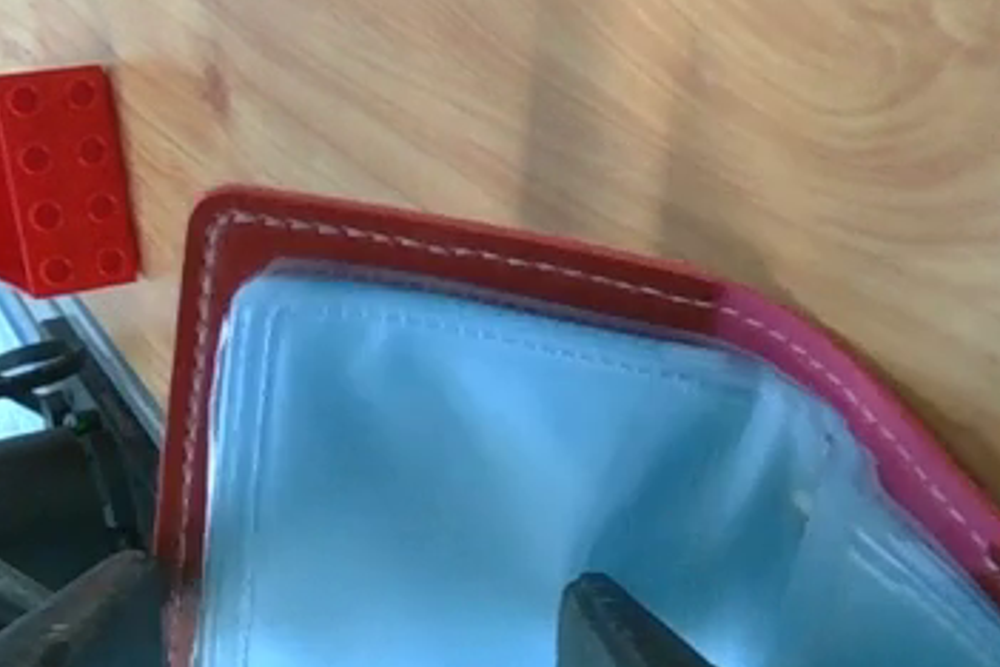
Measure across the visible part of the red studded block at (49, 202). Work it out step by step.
Real size ≈ 6.2 cm
Edge pixels: (29, 73), (63, 293)
Apparent size = √((63 − 29)² + (293 − 73)²) = 223 px
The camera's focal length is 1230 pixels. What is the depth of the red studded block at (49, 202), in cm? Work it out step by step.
Depth = focal length × real size / apparent size = 1230 × 6.2 / 223 = 34.2 cm
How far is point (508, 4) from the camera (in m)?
0.165
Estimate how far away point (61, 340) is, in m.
0.463
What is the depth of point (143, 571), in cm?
14.0
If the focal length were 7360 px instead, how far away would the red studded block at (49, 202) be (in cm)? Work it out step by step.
Depth = focal length × real size / apparent size = 7360 × 6.2 / 223 = 204.6 cm
